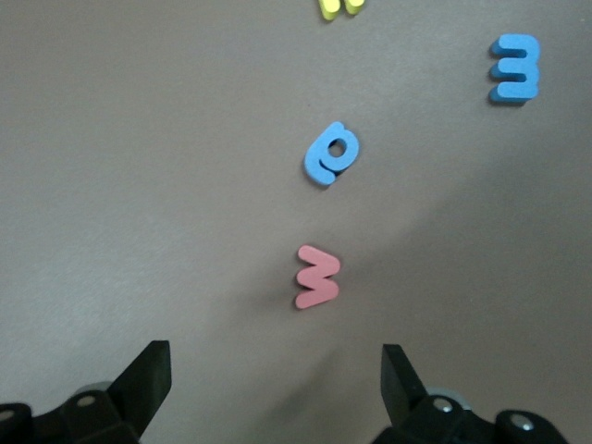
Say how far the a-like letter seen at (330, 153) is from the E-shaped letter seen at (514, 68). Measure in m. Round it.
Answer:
0.12 m
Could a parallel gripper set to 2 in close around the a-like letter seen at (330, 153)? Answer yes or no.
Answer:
yes
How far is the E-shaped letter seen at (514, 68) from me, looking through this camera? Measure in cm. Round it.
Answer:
20 cm
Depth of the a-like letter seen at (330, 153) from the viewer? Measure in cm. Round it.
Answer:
21 cm
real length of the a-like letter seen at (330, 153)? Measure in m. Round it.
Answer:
0.03 m
